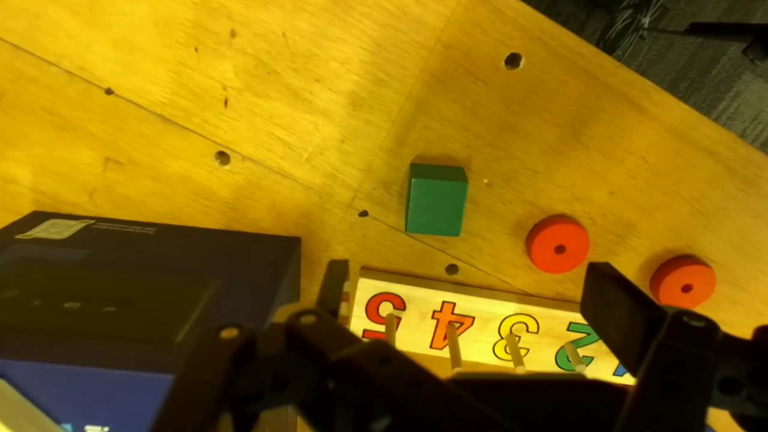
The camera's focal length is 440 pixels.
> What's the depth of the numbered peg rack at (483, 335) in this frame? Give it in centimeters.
Depth: 29.5 centimeters.
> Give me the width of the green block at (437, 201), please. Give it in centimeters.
roughly 3.2 centimeters
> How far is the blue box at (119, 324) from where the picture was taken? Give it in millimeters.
Looks like 193 millimeters.
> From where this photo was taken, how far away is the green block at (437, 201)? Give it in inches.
Roughly 9.5 inches from the viewpoint.
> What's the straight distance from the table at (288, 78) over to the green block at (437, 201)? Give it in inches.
About 4.1 inches.
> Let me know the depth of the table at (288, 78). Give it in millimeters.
Somewhere near 240 millimeters.
